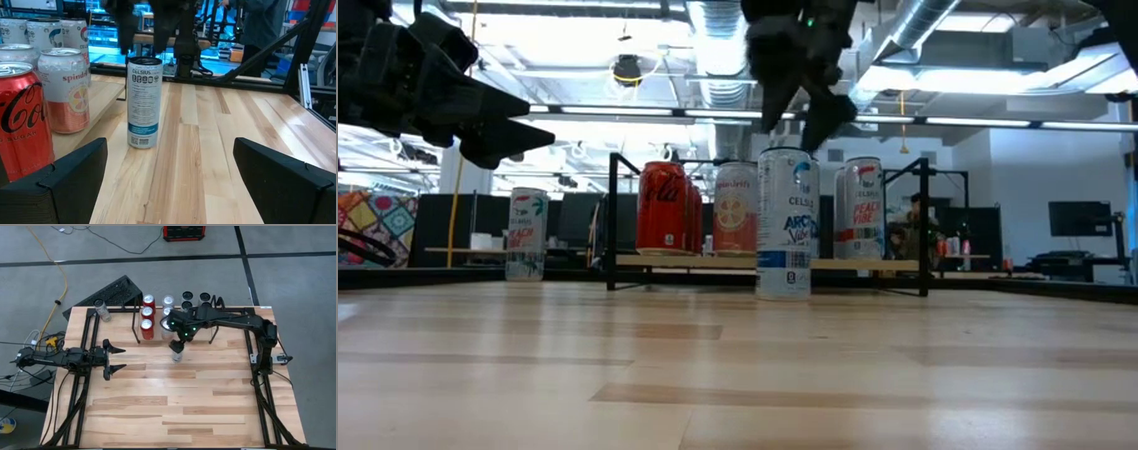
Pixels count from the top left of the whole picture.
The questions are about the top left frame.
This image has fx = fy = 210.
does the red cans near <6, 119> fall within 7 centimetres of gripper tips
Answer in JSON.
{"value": false}
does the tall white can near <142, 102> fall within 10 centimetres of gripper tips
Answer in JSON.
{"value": false}
